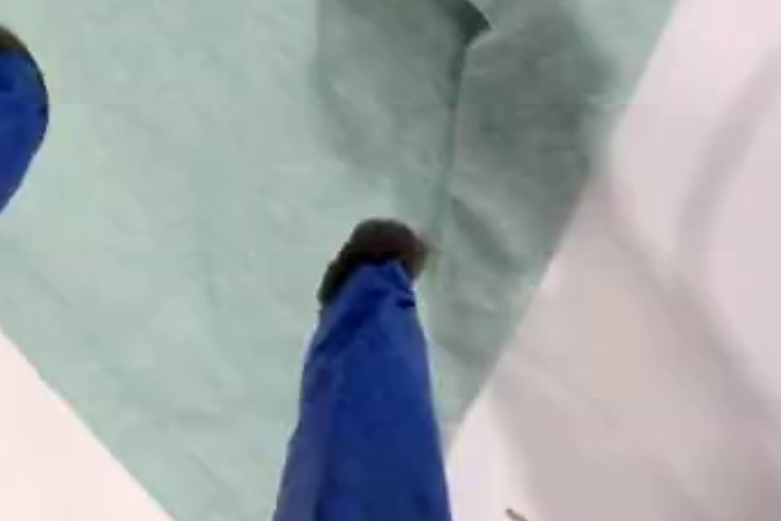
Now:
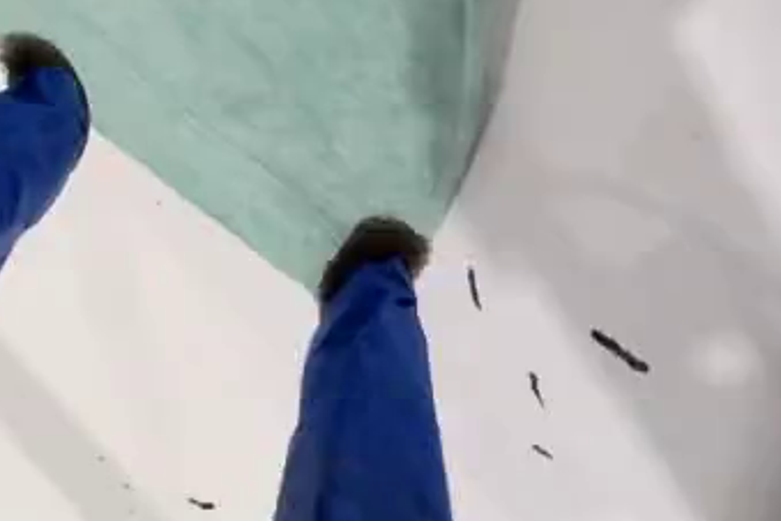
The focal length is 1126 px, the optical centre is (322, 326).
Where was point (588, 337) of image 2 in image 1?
[503, 513]
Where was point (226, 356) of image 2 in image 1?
[161, 493]
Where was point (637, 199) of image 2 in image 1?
[555, 399]
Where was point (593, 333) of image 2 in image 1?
[508, 510]
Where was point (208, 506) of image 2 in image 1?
out of view
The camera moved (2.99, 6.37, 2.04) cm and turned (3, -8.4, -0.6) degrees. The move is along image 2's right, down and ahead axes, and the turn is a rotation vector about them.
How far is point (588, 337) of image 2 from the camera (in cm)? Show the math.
Match in image 1: (503, 513)
Lens distortion: small
Corrected for the turn = (503, 513) rotated by (-3, 8.4, 0.6) degrees = (678, 585)
Disparity in y = 585 - 337 = 248 px
Pixels from centre = 585 - 326 = 259 px
Depth = (focal length * move down - pixels from centre * move ahead) / disparity = (1126 * 6.37 - 259 * 2.04) / 248 = (7172.62 - 528.36) / 248 = 6644.26 / 248 = 26.8 cm
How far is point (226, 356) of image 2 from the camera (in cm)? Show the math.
Match in image 1: (161, 493)
Lens distortion: small
Corrected for the turn = (161, 493) rotated by (-3, 8.4, 0.6) degrees = (324, 551)
Disparity in y = 551 - 356 = 195 px
Pixels from centre = 551 - 326 = 225 px
Depth = (focal length * move down - pixels from centre * move ahead) / disparity = (1126 * 6.37 - 225 * 2.04) / 195 = (7172.62 - 459) / 195 = 6713.62 / 195 = 34.4 cm
